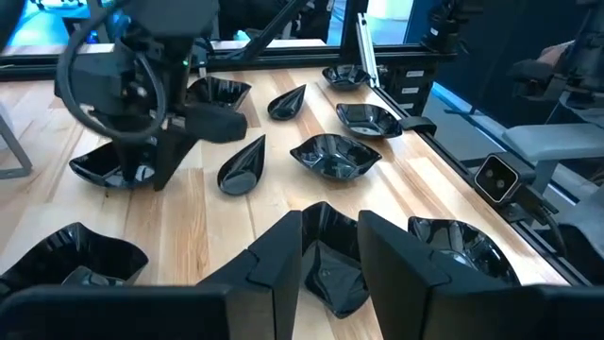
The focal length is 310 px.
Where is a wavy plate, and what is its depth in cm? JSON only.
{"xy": [330, 269], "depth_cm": 27.1}
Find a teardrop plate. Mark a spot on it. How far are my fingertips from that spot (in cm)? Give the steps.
Where the fingertips would meet: pixel (332, 226), depth: about 11.0 cm
Teardrop plate: pixel (241, 164), depth: about 35.6 cm
Forward = object depth - fingertip depth = 35.6 - 11.0 = 24.6 cm
Right of the fingertips: about -8.3 cm
Down from the fingertips: about -2.9 cm
Straight-line distance = sqrt(forward^2 + right^2 + down^2) = sqrt(24.6^2 + (-8.3)^2 + (-2.9)^2) = 26.1 cm
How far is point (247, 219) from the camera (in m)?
0.312
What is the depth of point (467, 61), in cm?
223.8
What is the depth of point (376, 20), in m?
3.459
